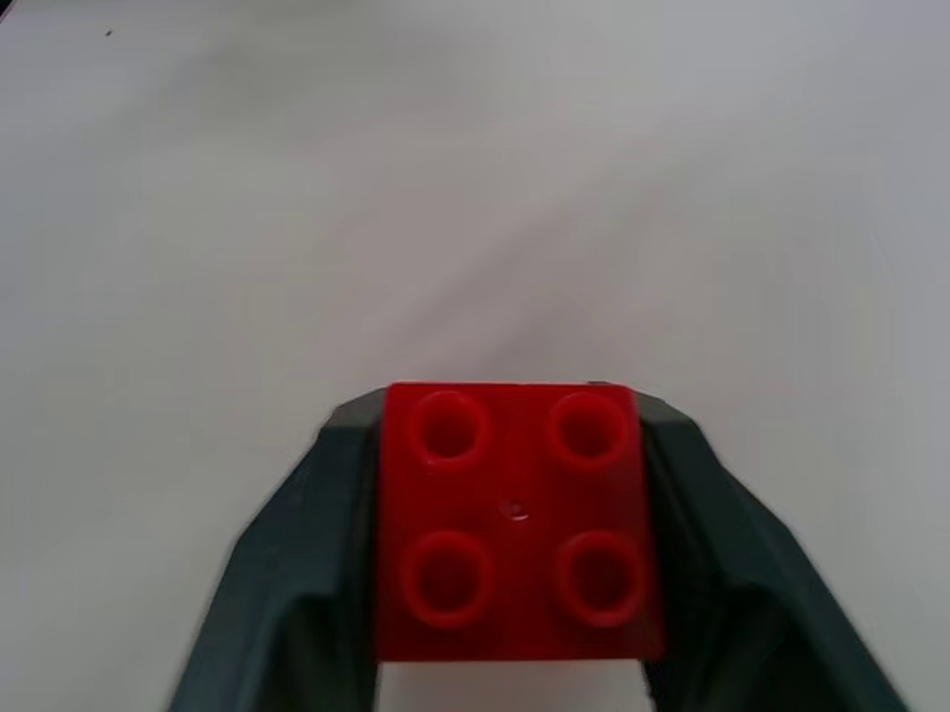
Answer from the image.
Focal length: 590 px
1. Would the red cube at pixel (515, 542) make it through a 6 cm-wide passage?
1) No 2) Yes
2
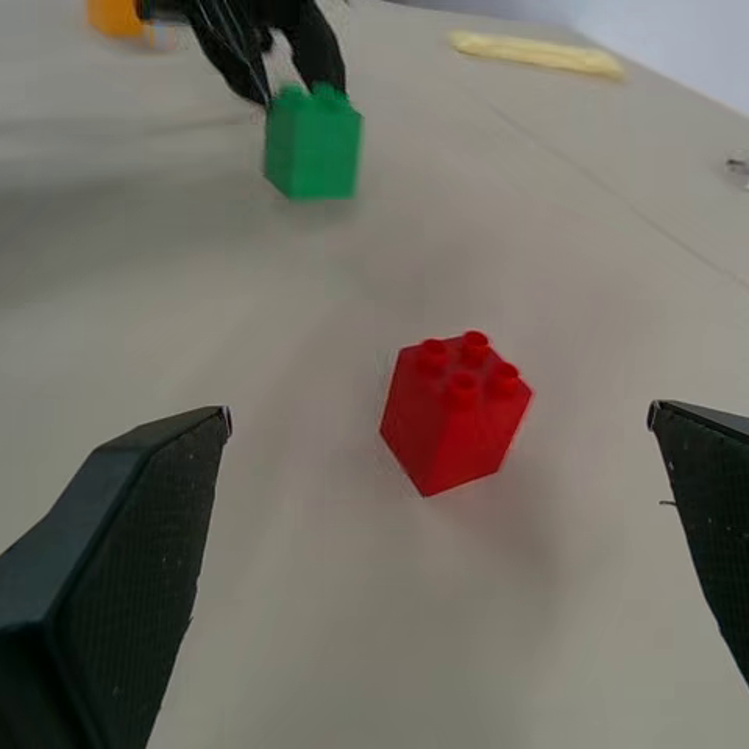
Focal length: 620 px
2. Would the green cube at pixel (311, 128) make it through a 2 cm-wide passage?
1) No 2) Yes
1
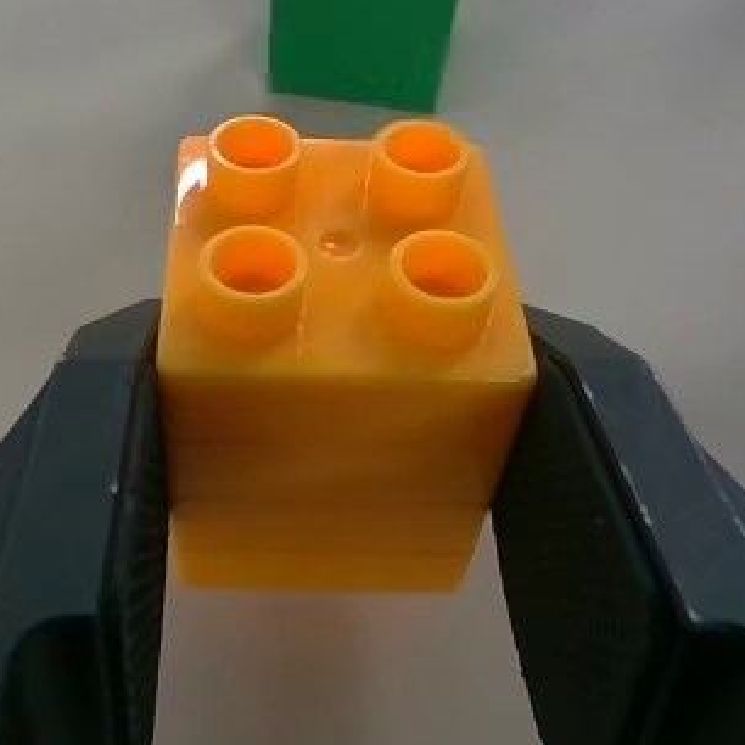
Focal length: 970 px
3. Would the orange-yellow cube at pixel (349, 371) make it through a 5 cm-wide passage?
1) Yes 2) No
1
